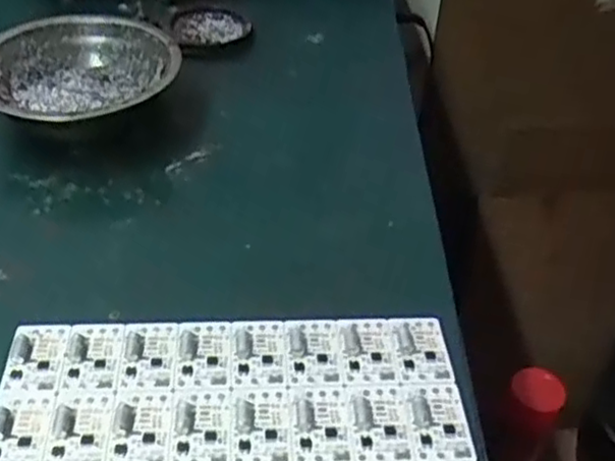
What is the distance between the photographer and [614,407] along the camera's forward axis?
1136 mm

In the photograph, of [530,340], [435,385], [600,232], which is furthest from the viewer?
[530,340]

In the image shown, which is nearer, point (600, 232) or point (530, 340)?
point (600, 232)

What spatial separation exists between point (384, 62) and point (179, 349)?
27.3cm

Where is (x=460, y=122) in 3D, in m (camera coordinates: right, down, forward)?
(0.176, -0.124, 0.829)

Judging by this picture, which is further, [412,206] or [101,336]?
[412,206]

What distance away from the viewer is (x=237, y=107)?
47.0 cm

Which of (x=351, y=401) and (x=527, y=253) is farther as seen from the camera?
(x=527, y=253)

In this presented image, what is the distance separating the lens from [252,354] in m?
0.33

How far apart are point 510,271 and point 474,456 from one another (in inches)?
28.99

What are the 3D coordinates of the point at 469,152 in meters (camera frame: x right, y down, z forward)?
(0.193, -0.093, 0.855)

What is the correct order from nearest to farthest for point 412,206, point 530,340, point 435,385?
point 435,385, point 412,206, point 530,340

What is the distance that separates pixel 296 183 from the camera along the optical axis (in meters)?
0.43

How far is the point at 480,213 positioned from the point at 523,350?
27.8 cm

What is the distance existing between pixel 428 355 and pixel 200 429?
0.11 meters

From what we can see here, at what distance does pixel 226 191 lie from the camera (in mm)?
424

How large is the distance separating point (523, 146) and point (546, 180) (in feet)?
0.23

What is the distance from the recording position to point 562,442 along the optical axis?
1.12 meters

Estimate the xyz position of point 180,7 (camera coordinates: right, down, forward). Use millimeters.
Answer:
(-100, -176, 566)

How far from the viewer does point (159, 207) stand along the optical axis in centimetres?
40.4

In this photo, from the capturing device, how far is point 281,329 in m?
0.34

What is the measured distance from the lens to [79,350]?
32.3 centimetres

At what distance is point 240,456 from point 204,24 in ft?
1.19
